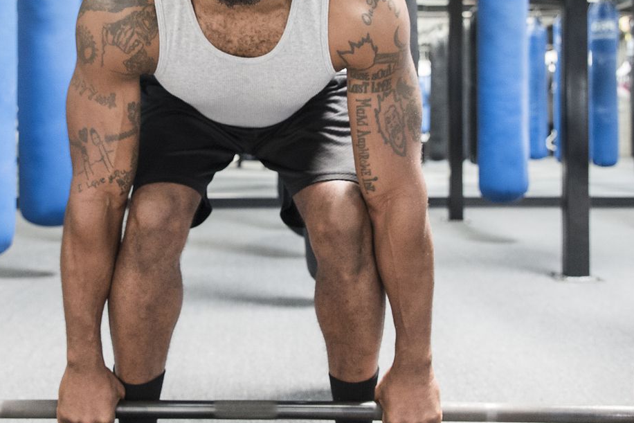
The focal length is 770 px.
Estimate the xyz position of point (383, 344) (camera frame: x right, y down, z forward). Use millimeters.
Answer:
(203, 416, 2522)

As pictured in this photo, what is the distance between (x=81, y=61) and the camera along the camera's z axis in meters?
1.16

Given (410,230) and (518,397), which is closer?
(410,230)

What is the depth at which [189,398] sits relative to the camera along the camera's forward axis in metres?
1.84

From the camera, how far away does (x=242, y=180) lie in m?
8.83

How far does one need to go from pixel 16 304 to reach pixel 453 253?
87.1 inches

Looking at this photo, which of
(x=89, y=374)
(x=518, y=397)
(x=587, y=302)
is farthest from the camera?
(x=587, y=302)

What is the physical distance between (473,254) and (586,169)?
0.86 m

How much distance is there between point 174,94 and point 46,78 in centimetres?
130

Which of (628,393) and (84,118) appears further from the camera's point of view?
(628,393)

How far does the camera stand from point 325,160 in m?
1.29

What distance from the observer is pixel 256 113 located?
1276mm

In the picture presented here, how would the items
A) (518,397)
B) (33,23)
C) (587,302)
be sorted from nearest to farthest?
(518,397) → (33,23) → (587,302)

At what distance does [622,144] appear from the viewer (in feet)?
53.4

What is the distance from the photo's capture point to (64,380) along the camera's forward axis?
45.6 inches

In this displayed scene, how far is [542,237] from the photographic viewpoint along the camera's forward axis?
183 inches

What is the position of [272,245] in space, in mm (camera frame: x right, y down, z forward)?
(-259, 180, 4277)

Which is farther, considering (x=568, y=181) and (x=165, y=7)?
(x=568, y=181)

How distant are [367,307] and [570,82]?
2317 millimetres

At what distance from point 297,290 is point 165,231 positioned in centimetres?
191

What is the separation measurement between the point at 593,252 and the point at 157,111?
333cm

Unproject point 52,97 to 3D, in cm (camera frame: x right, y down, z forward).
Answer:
(-85, -37, 238)

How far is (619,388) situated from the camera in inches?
80.1
